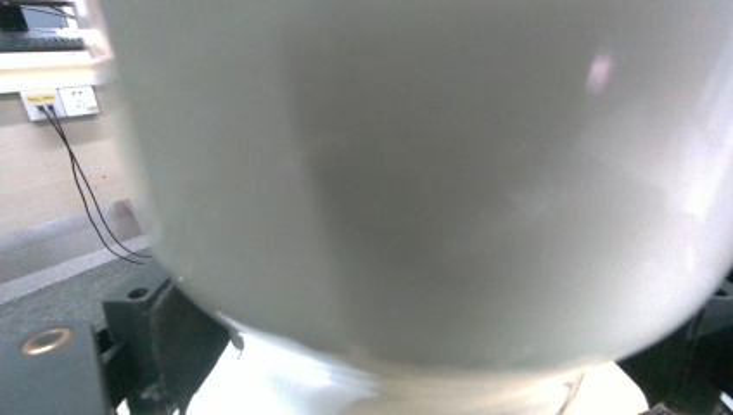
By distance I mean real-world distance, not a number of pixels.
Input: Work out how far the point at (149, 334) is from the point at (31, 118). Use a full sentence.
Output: Taking depth into account, the point at (149, 334) and the point at (31, 118) are 55.6 inches apart.
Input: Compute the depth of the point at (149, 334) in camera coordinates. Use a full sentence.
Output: The estimated depth of the point at (149, 334) from the camera is 2.6 inches.
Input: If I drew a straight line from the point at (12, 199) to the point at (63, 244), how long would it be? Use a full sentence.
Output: The point at (63, 244) lies at a distance from the point at (12, 199) of about 10.8 inches.
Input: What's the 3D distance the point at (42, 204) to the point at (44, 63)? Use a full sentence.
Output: Measured in 3D, the distance from the point at (42, 204) to the point at (44, 63) is 17.7 inches.
